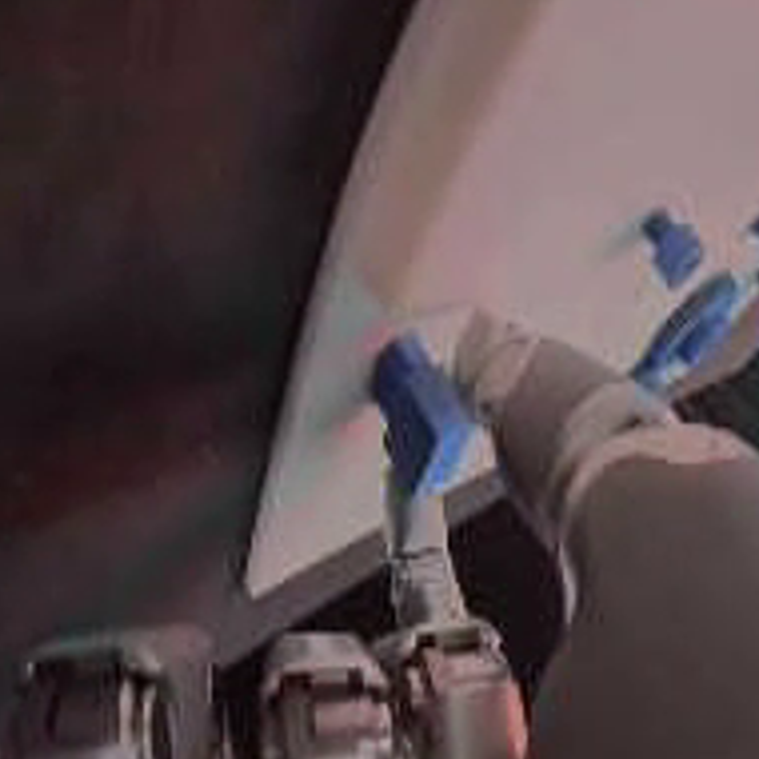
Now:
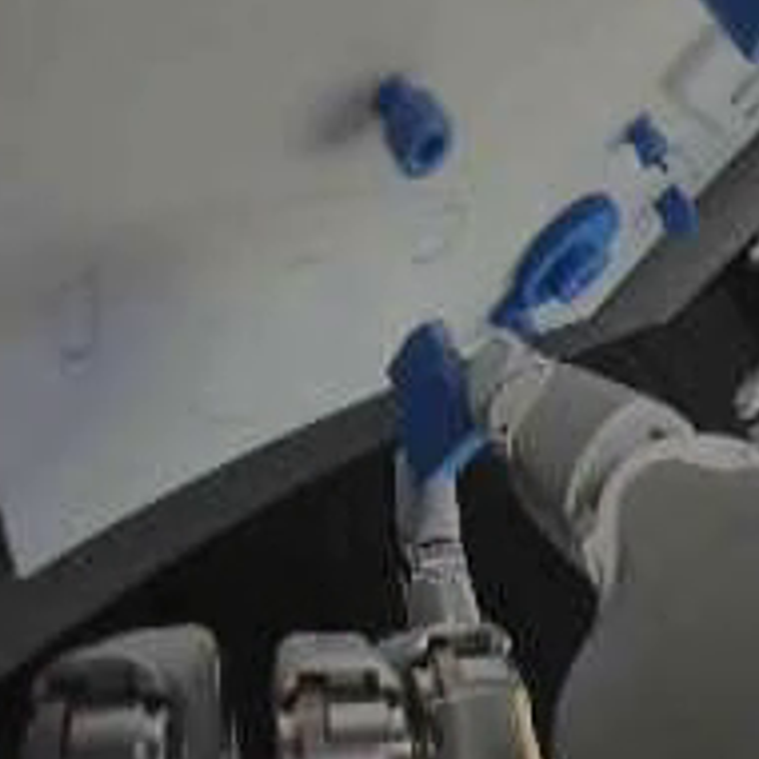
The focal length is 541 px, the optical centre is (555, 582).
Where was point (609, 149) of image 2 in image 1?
[738, 239]
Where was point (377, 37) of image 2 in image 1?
[656, 177]
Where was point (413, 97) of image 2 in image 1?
[676, 225]
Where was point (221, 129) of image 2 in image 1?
[555, 236]
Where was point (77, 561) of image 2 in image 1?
[298, 583]
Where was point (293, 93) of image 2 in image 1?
[600, 214]
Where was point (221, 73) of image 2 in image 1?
[575, 198]
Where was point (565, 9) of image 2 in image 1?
[754, 148]
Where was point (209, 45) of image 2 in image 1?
[579, 178]
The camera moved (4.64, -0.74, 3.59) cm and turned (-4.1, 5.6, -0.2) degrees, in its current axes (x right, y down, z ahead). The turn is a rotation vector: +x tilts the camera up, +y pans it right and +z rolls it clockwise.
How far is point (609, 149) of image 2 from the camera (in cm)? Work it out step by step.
Same point in image 1: (738, 239)
Lens distortion: too large to triangulate
Estimated depth ≈ 19.9 cm
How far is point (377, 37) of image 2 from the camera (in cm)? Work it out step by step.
Same point in image 1: (656, 177)
Lens distortion: too large to triangulate
Estimated depth ≈ 7.7 cm
